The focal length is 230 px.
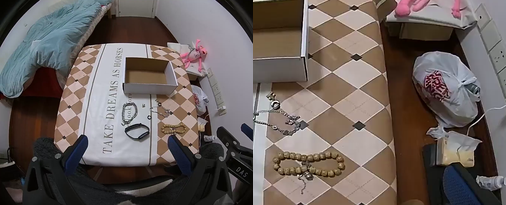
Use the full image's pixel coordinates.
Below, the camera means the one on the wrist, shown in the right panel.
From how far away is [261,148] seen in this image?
0.976 feet

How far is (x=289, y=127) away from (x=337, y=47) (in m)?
0.161

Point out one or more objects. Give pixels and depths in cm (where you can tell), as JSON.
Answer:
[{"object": "checkered cloth", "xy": [349, 83], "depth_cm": 36.6}, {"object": "power strip", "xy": [504, 65], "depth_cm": 70.3}, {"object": "white plastic bag", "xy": [446, 91], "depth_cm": 72.5}, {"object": "thin silver necklace", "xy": [281, 122]}, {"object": "beige bead bracelet", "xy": [308, 164]}]

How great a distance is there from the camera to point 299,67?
1.021ft

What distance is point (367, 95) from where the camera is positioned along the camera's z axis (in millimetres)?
364

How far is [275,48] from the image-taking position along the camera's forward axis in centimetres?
36.1

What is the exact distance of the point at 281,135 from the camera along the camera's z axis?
1.024ft

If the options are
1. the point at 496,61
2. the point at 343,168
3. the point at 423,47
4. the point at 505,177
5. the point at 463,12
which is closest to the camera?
the point at 343,168

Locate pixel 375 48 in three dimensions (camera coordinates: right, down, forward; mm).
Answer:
(-5, -97, 403)

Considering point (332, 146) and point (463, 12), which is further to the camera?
point (463, 12)

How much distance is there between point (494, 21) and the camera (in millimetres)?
713

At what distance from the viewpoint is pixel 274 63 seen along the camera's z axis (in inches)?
11.45

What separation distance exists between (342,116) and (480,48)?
0.696m

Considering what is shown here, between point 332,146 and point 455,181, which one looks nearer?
point 455,181

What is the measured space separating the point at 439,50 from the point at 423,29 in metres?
0.168

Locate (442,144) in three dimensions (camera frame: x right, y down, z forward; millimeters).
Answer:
(216, 142, 763)

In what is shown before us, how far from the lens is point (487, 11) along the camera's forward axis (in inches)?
29.09

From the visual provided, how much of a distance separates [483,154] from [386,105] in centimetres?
62.8
